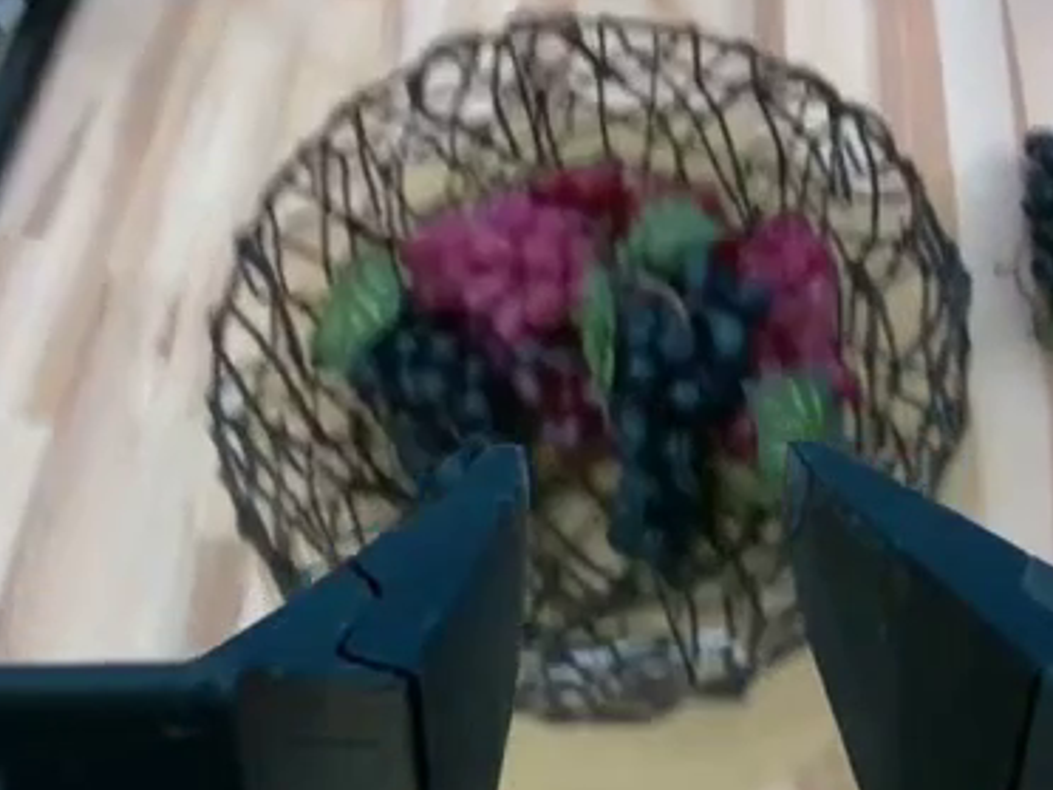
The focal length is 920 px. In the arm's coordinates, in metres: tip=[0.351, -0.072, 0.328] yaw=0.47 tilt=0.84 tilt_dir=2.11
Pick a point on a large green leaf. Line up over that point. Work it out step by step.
Large green leaf: pixel (677, 230)
Where the gripper would land: (658, 699)
Gap right in the image ≈ 0.017 m
Gap up in the image ≈ 0.189 m
Image right, in the arm's axes = (cos(yaw), sin(yaw)) = (cos(0.47), sin(0.47)) = (0.892, 0.453)
Image up, in the arm's axes = (-sin(yaw), cos(yaw)) = (-0.453, 0.892)
Move = gap right · image right + gap up · image up = 0.017 · (0.892, 0.453) + 0.189 · (-0.453, 0.892) = (-0.070, 0.176) m
New position = tip + move = (0.351, -0.072) + (-0.070, 0.176) = (0.281, 0.104) m
Distance to move = √((-0.070)² + 0.176²) = 0.189 m
Already lined up (within 0.02 m)? 0.189 ≥ 0.02, so no
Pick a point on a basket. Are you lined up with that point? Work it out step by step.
Basket: pixel (564, 92)
Where the gripper would land: (658, 699)
Gap right in the image ≈ -0.034 m
Gap up in the image ≈ 0.291 m
Image right, in the arm's axes = (cos(yaw), sin(yaw)) = (cos(0.47), sin(0.47)) = (0.892, 0.453)
Image up, in the arm's axes = (-sin(yaw), cos(yaw)) = (-0.453, 0.892)
Move = gap right · image right + gap up · image up = -0.034 · (0.892, 0.453) + 0.291 · (-0.453, 0.892) = (-0.162, 0.244) m
New position = tip + move = (0.351, -0.072) + (-0.162, 0.244) = (0.189, 0.172) m
Distance to move = √((-0.162)² + 0.244²) = 0.293 m
Lined up (within 0.02 m)? 0.293 ≥ 0.02, so no
